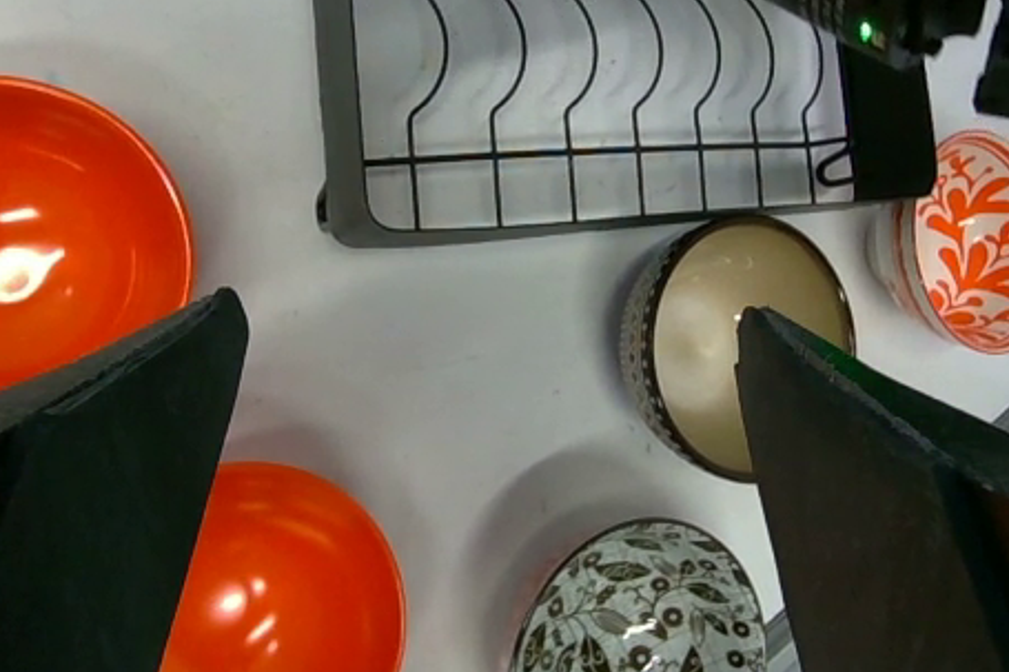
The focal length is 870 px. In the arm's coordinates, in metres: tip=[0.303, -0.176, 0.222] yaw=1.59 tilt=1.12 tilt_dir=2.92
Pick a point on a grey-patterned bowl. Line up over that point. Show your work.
Grey-patterned bowl: at (641, 646)
Spot straight below the gripper: (268, 349)
Error right in the image: about 0.167 m
Error up in the image: about -0.124 m
Image right, in the arm's axes = (cos(yaw), sin(yaw)) = (cos(1.59), sin(1.59)) = (-0.019, 1.000)
Image up, in the arm's axes = (-sin(yaw), cos(yaw)) = (-1.000, -0.019)
Move = error right * image right + error up * image up = 0.167 * (-0.019, 1.000) + (-0.124) * (-1.000, -0.019) = (0.121, 0.169) m
New position = tip + move = (0.303, -0.176) + (0.121, 0.169) = (0.424, -0.007) m
Length of the move = sqrt(0.121^2 + 0.169^2) = 0.208 m
Lined up before moving (within 0.02 m)? 0.208 >= 0.02, so no
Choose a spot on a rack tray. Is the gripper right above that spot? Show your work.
Rack tray: at (517, 107)
Spot straight below the gripper: (268, 349)
Error right in the image: about 0.096 m
Error up in the image: about 0.106 m
Image right, in the arm's axes = (cos(yaw), sin(yaw)) = (cos(1.59), sin(1.59)) = (-0.019, 1.000)
Image up, in the arm's axes = (-sin(yaw), cos(yaw)) = (-1.000, -0.019)
Move = error right * image right + error up * image up = 0.096 * (-0.019, 1.000) + 0.106 * (-1.000, -0.019) = (-0.108, 0.094) m
New position = tip + move = (0.303, -0.176) + (-0.108, 0.094) = (0.195, -0.082) m
Length of the move = sqrt((-0.108)^2 + 0.094^2) = 0.143 m
Lined up (within 0.02 m)? 0.143 >= 0.02, so no
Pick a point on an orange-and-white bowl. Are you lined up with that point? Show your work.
Orange-and-white bowl: at (965, 256)
Spot straight below the gripper: (268, 349)
Error right in the image: about 0.378 m
Error up in the image: about 0.061 m
Image right, in the arm's axes = (cos(yaw), sin(yaw)) = (cos(1.59), sin(1.59)) = (-0.019, 1.000)
Image up, in the arm's axes = (-sin(yaw), cos(yaw)) = (-1.000, -0.019)
Move = error right * image right + error up * image up = 0.378 * (-0.019, 1.000) + 0.061 * (-1.000, -0.019) = (-0.068, 0.377) m
New position = tip + move = (0.303, -0.176) + (-0.068, 0.377) = (0.235, 0.201) m
Length of the move = sqrt((-0.068)^2 + 0.377^2) = 0.383 m
Lined up (within 0.02 m)? 0.383 >= 0.02, so no
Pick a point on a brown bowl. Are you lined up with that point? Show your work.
Brown bowl: at (743, 262)
Spot straight below the gripper: (268, 349)
Error right in the image: about 0.204 m
Error up in the image: about 0.043 m
Image right, in the arm's axes = (cos(yaw), sin(yaw)) = (cos(1.59), sin(1.59)) = (-0.019, 1.000)
Image up, in the arm's axes = (-sin(yaw), cos(yaw)) = (-1.000, -0.019)
Move = error right * image right + error up * image up = 0.204 * (-0.019, 1.000) + 0.043 * (-1.000, -0.019) = (-0.047, 0.203) m
New position = tip + move = (0.303, -0.176) + (-0.047, 0.203) = (0.256, 0.027) m
Length of the move = sqrt((-0.047)^2 + 0.203^2) = 0.208 m
Lined up (within 0.02 m)? 0.208 >= 0.02, so no
